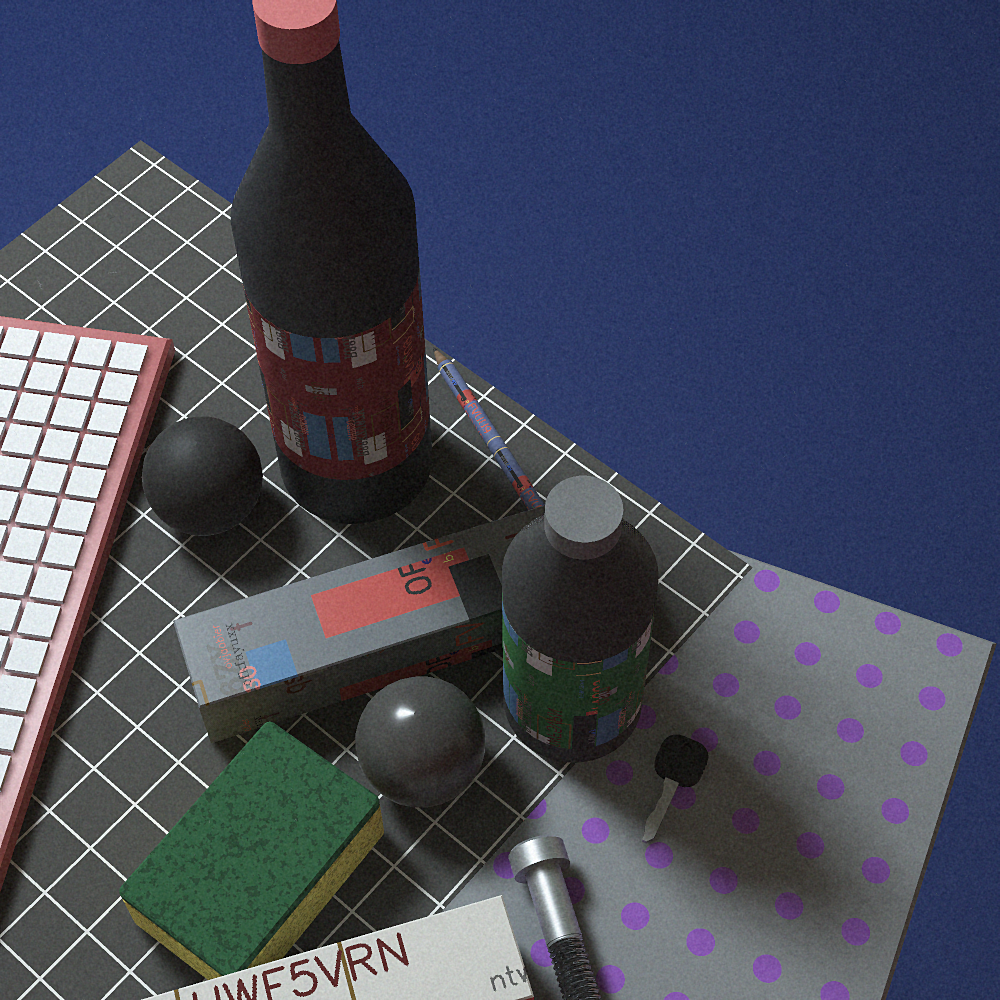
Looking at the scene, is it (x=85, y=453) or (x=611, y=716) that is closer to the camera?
(x=611, y=716)

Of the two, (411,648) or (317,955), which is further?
(411,648)

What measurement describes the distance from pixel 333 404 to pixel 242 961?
0.785 feet

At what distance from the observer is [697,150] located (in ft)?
6.311

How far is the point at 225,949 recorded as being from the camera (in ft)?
2.457

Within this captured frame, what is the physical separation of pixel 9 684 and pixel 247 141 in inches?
46.94

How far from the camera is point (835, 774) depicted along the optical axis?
2.716 feet

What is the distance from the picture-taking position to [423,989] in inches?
28.86

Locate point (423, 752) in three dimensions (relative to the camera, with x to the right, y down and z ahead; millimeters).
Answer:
(-32, 106, 778)

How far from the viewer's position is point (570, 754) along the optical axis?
824 millimetres

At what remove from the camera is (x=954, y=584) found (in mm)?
1649

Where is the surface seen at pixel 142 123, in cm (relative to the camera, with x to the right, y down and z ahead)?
(-37.7, -39.7, 194.9)

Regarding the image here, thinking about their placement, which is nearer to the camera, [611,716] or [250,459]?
[611,716]

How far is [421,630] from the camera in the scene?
824 mm

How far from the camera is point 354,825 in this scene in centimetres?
77.7

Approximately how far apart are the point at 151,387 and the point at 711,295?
987 mm

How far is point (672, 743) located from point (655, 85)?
1270mm
